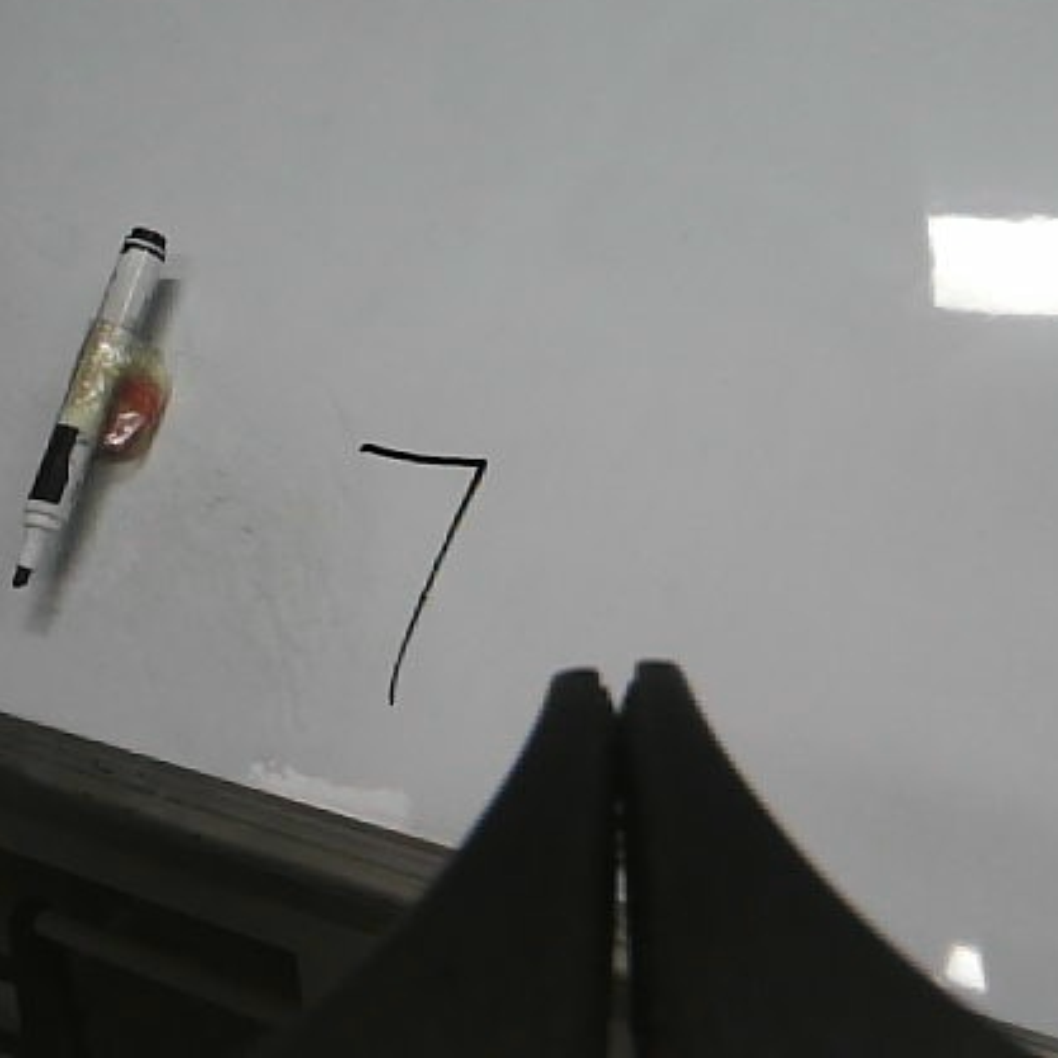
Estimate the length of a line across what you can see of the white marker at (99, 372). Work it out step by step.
Real size ~ 13.8 cm
Edges: (14, 583), (156, 233)
Size in the image = sqrt((156 - 14)**2 + (583 - 233)**2) = 378 px
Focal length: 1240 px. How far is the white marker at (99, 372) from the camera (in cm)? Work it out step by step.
Distance from the camera = focal length * real size / size in the image = 1240 * 13.8 / 378 = 45.3 cm
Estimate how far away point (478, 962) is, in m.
0.069
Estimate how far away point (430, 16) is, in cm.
48.8
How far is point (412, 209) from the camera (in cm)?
45.8
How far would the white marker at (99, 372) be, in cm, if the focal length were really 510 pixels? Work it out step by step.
Distance from the camera = focal length * real size / size in the image = 510 * 13.8 / 378 = 18.6 cm
